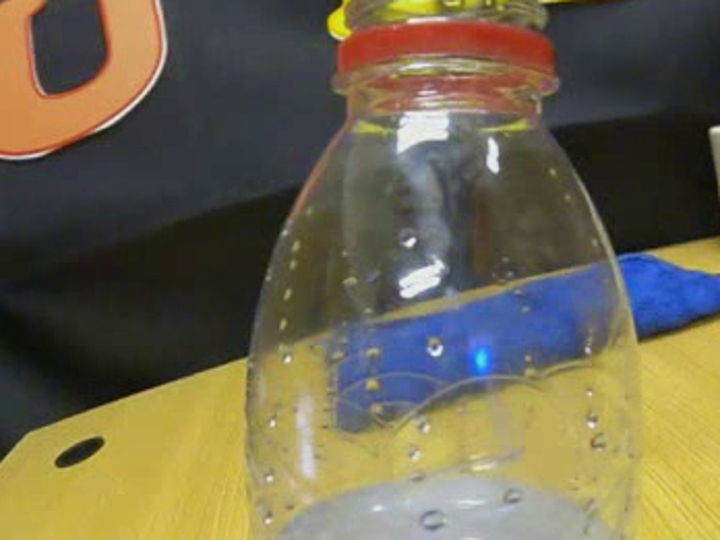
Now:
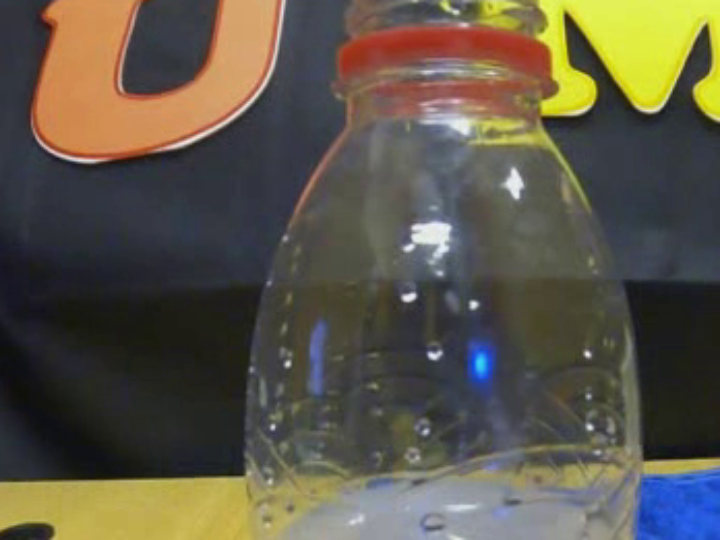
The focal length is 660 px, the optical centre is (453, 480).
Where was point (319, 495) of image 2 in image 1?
moved
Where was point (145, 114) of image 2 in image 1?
[70, 107]
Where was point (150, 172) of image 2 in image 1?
[90, 152]
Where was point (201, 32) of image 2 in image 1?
[94, 30]
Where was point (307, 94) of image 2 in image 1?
[203, 54]
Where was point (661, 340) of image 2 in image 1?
hidden
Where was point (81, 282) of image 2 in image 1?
[62, 249]
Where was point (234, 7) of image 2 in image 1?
[114, 3]
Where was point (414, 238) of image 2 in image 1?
moved
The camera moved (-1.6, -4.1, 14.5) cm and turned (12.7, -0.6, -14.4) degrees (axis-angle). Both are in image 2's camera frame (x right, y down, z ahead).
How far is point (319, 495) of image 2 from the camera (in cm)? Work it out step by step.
Same point in image 1: it moved, so can't triangulate
Depth by eye: about 8.7 cm
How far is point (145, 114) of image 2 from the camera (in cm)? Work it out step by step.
Same point in image 1: (70, 107)
Lens distortion: too large to triangulate
Depth by eye: about 45.9 cm
